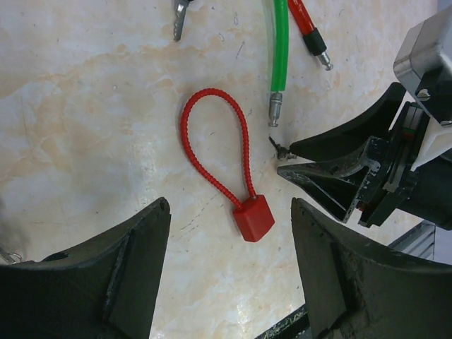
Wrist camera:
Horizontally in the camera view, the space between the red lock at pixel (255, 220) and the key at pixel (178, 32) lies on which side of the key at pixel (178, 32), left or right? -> right
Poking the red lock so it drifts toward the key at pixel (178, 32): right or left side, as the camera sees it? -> right
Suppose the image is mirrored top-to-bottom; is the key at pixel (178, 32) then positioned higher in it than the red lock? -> no
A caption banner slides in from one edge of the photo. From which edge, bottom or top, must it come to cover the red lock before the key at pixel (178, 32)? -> bottom
